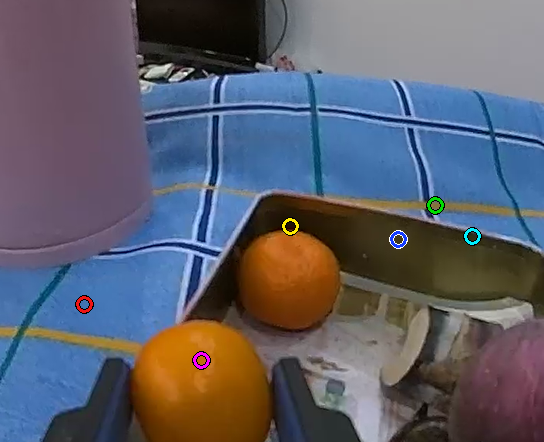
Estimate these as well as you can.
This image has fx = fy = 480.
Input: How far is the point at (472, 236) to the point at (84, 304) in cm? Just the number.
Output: 19.3
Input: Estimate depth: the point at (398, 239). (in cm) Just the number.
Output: 22.8
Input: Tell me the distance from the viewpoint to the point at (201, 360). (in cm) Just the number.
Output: 10.6
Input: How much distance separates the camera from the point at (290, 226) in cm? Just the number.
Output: 24.0
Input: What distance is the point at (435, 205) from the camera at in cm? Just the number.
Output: 32.5
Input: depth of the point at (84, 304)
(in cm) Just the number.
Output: 21.9
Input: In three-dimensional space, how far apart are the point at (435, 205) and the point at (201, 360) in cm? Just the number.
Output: 26.1
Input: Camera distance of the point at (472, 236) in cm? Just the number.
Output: 21.3
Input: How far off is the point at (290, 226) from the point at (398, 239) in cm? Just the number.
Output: 5.5
